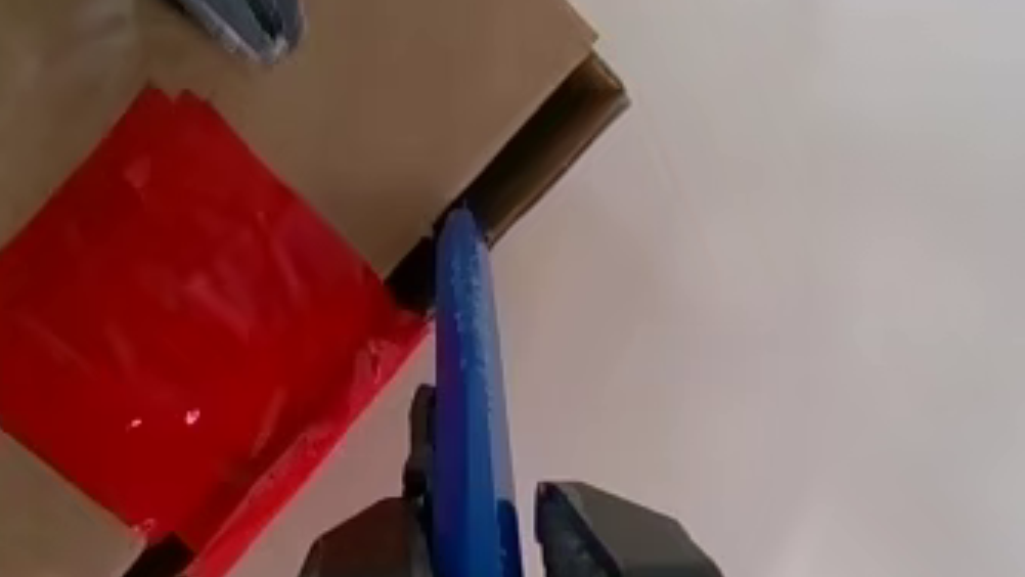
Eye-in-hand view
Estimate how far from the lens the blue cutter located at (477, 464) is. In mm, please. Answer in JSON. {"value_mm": 86}
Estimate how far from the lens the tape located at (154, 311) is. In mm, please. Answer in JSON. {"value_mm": 124}
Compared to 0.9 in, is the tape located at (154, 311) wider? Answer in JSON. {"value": true}
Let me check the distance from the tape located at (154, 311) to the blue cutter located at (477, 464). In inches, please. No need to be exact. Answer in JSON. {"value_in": 2}
